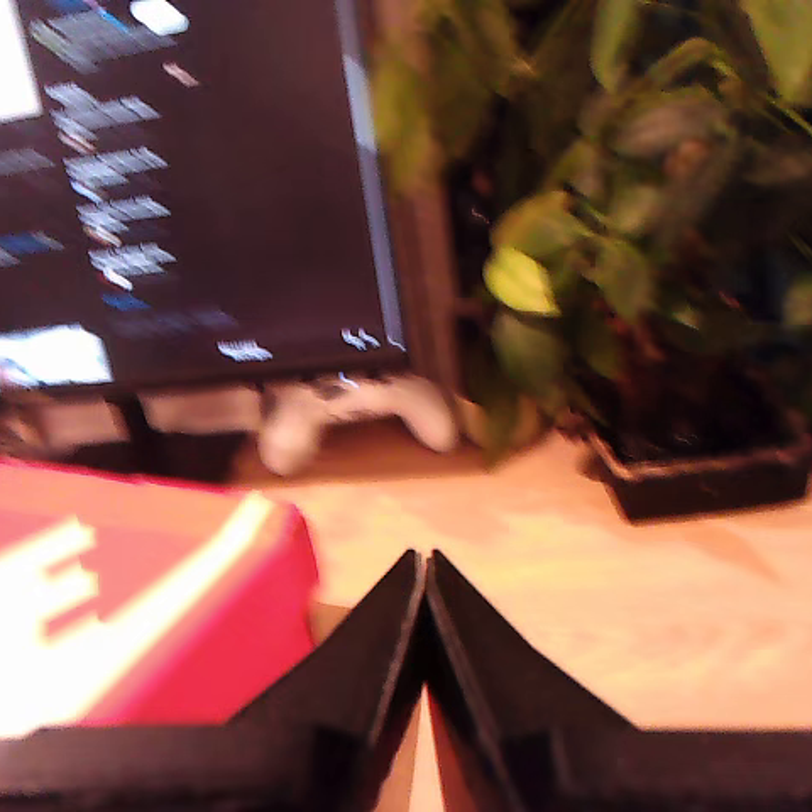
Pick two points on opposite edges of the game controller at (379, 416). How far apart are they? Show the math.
Real size ≈ 16.3 cm
Endpoints: (257, 434), (449, 406)
Size in pixels = √((449 − 257)² + (434 − 406)²) = 194 px
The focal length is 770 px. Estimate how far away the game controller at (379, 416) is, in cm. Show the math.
Depth = focal length × real size / size in pixels = 770 × 16.3 / 194 = 64.7 cm
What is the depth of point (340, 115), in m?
0.445
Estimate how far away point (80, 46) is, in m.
0.458
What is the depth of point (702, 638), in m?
0.398
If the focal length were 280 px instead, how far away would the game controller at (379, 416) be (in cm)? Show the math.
Depth = focal length × real size / size in pixels = 280 × 16.3 / 194 = 23.5 cm
